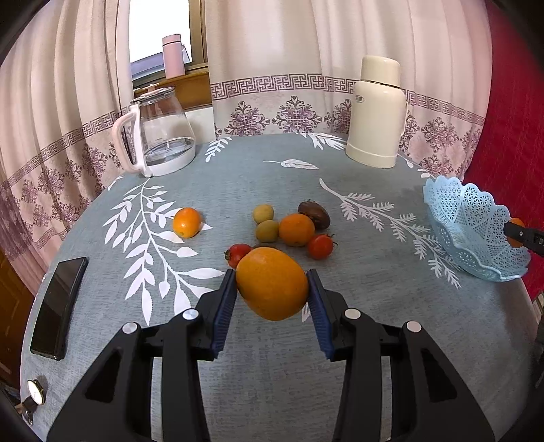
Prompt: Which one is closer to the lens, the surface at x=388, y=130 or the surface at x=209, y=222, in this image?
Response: The surface at x=209, y=222 is in front.

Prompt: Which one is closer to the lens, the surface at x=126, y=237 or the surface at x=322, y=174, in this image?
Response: The surface at x=126, y=237 is in front.

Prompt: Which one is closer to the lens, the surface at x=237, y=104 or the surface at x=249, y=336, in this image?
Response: The surface at x=249, y=336 is in front.

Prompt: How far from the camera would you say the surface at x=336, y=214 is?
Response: I'd estimate 27.7 cm.

